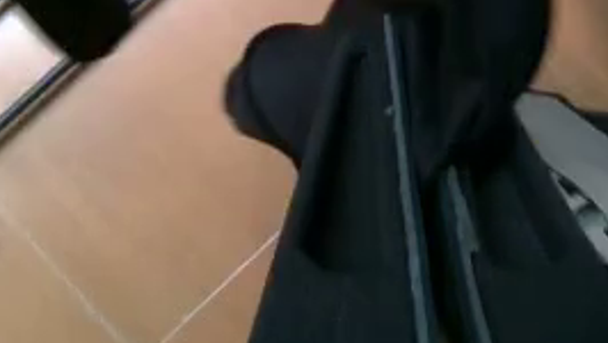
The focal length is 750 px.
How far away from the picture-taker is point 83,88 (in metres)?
1.211

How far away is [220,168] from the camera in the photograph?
1.205 meters

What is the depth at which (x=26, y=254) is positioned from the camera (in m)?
1.221

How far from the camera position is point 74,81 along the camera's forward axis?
3.977ft

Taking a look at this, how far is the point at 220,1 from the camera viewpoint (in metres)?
1.200

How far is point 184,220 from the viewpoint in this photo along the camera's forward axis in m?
1.210

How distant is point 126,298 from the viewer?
3.987 feet
